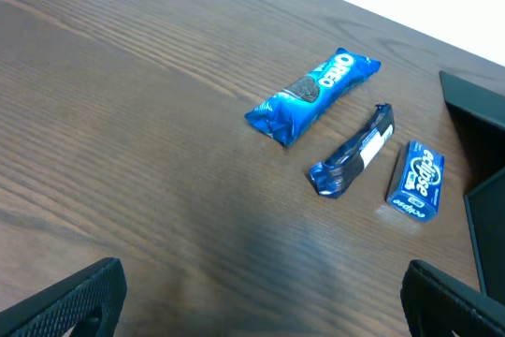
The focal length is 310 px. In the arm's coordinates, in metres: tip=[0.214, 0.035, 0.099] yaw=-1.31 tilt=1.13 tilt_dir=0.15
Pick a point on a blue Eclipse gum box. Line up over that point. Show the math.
Blue Eclipse gum box: pixel (415, 183)
Spot straight below the gripper: (212, 336)
Gap right in the picture: about 0.163 m
Gap up in the picture: about 0.123 m
Picture right, in the arm's axes = (cos(yaw), sin(yaw)) = (cos(-1.31), sin(-1.31)) = (0.258, -0.966)
Picture up, in the arm's axes = (-sin(yaw), cos(yaw)) = (0.966, 0.258)
Move = gap right * picture right + gap up * picture up = 0.163 * (0.258, -0.966) + 0.123 * (0.966, 0.258) = (0.161, -0.126) m
Target = tip + move = (0.214, 0.035) + (0.161, -0.126) = (0.375, -0.091) m
Distance to move = sqrt(0.161^2 + (-0.126)^2) = 0.204 m
Lined up before moving (within 0.02 m)? 0.204 >= 0.02, so no
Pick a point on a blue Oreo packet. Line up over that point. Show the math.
Blue Oreo packet: pixel (287, 113)
Spot straight below the gripper: (212, 336)
Gap right in the picture: about 0.042 m
Gap up in the picture: about 0.165 m
Picture right, in the arm's axes = (cos(yaw), sin(yaw)) = (cos(-1.31), sin(-1.31)) = (0.258, -0.966)
Picture up, in the arm's axes = (-sin(yaw), cos(yaw)) = (0.966, 0.258)
Move = gap right * picture right + gap up * picture up = 0.042 * (0.258, -0.966) + 0.165 * (0.966, 0.258) = (0.170, 0.002) m
Target = tip + move = (0.214, 0.035) + (0.170, 0.002) = (0.384, 0.037) m
Distance to move = sqrt(0.170^2 + 0.002^2) = 0.170 m
Lined up before moving (within 0.02 m)? 0.170 >= 0.02, so no
